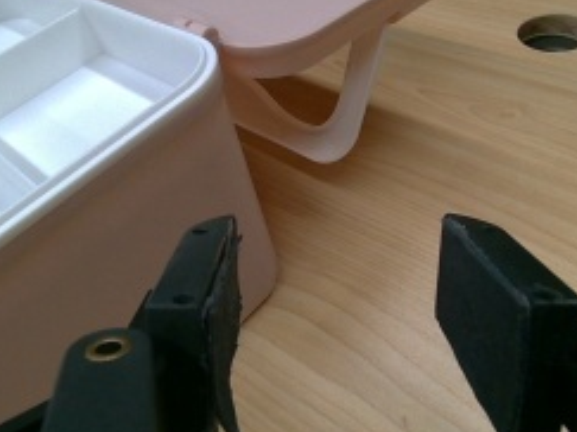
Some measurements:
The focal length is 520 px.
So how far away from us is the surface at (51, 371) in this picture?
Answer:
About 0.179 m
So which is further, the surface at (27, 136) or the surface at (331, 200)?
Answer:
The surface at (331, 200)
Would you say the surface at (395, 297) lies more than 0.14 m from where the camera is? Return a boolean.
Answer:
True
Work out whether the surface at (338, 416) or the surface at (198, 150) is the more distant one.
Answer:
The surface at (338, 416)
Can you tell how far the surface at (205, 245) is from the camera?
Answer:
About 0.091 m
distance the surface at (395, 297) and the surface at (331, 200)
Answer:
About 0.076 m
